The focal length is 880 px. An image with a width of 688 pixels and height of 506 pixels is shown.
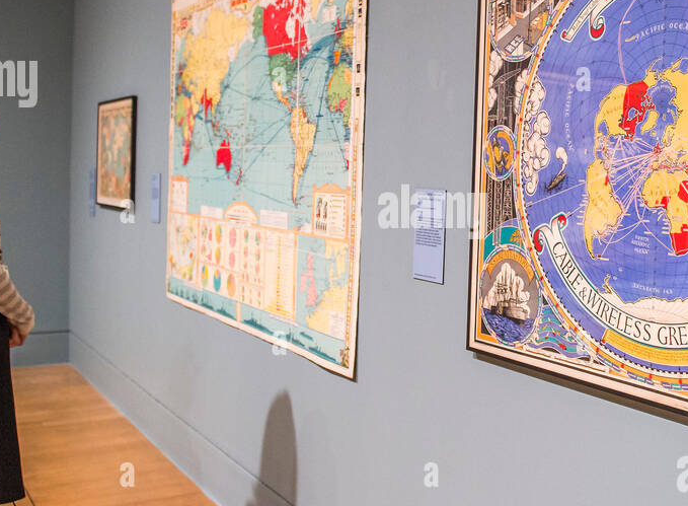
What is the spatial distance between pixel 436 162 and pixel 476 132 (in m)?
0.23

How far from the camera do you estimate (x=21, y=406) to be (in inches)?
217

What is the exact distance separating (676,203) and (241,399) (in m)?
2.46

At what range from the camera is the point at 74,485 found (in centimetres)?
414

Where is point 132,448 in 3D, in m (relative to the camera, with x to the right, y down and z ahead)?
(-1.09, 1.02, 4.71)

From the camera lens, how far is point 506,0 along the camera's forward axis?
84.0 inches

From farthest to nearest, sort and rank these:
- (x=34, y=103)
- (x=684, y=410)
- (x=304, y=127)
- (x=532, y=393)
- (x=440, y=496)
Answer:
1. (x=34, y=103)
2. (x=304, y=127)
3. (x=440, y=496)
4. (x=532, y=393)
5. (x=684, y=410)

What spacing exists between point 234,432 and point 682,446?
2.45 m

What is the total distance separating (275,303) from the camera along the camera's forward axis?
11.2 ft

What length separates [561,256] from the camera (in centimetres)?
193

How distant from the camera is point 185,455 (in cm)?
434

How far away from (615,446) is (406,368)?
0.86 metres

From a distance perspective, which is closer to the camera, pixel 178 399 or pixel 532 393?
pixel 532 393

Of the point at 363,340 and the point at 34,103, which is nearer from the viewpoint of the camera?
the point at 363,340

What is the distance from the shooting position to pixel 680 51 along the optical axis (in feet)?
5.44

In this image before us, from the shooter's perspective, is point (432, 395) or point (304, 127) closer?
point (432, 395)

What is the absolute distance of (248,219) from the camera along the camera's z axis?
3.63 metres

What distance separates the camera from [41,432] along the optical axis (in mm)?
4960

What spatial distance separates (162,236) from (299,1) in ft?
6.18

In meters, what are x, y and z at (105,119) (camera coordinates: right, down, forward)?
(-1.49, -0.84, 5.73)

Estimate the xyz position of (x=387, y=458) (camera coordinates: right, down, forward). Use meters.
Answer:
(0.14, 0.63, 2.70)

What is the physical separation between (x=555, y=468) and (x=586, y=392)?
23cm

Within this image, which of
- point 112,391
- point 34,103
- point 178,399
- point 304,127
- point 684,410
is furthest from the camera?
point 34,103
